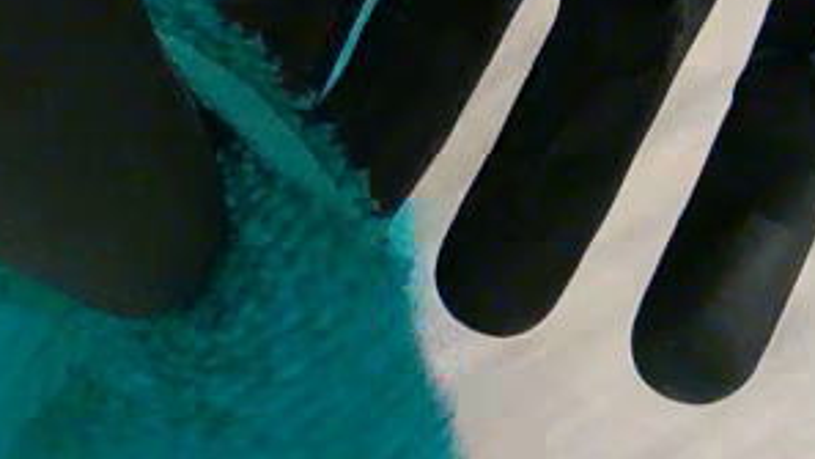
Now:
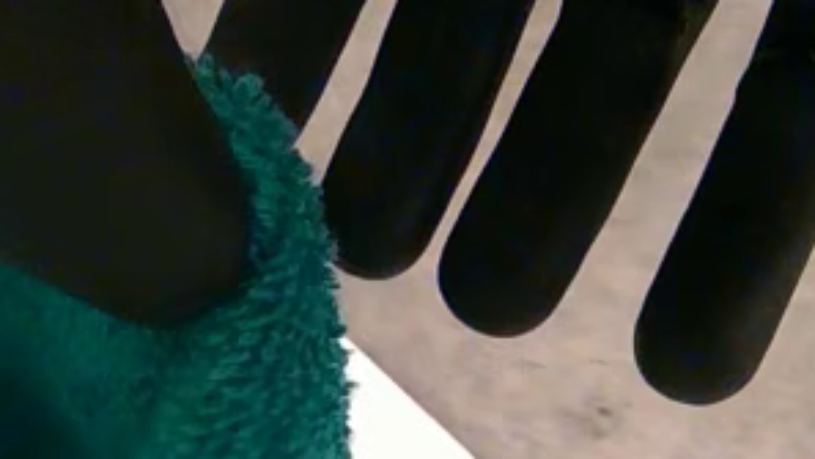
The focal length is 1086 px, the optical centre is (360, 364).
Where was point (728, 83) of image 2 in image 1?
[520, 406]
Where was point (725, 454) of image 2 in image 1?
out of view
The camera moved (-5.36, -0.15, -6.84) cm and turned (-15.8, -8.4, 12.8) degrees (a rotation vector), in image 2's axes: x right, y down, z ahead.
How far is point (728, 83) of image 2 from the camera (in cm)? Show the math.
Same point in image 1: (520, 406)
Lens distortion: small
Corrected for the turn = (520, 406) rotated by (15.8, 8.4, -12.8) degrees = (666, 41)
Shift in x = 666 - 728 = -62 px
Pixels from centre = 666 - 360 = 306 px
Depth = (focal length · move right - pixels from centre · move ahead) / shift = (1086 · (-5.36) - 306 · (-6.84)) / (-62) = (-5820.96 - (-2093.04)) / (-62) = -3727.92 / (-62) = 60.1 cm
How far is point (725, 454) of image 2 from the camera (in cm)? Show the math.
Same point in image 1: out of view, so can't triangulate
Estimated depth ≈ 61.6 cm
